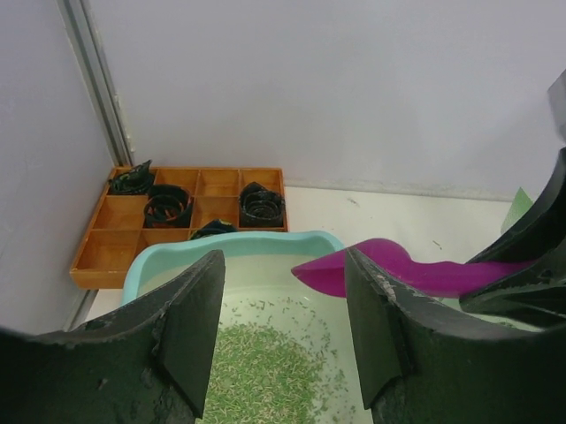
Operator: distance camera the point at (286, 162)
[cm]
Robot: 73.3 cm
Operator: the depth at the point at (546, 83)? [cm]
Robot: 59.5 cm
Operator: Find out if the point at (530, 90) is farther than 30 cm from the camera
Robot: yep
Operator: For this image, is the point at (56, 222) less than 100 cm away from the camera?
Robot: yep
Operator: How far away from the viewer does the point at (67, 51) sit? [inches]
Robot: 20.4 in
